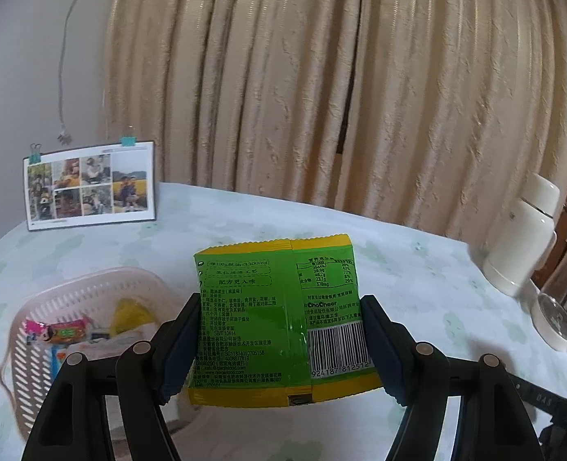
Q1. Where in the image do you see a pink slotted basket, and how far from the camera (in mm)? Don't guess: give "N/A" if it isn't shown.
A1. (77, 293), 168 millimetres

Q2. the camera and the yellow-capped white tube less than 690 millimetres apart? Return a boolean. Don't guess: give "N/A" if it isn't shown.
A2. N/A

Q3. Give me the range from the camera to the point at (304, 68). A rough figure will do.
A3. 712 millimetres

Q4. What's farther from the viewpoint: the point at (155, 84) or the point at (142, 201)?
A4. the point at (155, 84)

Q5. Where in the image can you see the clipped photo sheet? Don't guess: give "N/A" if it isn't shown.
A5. (90, 186)

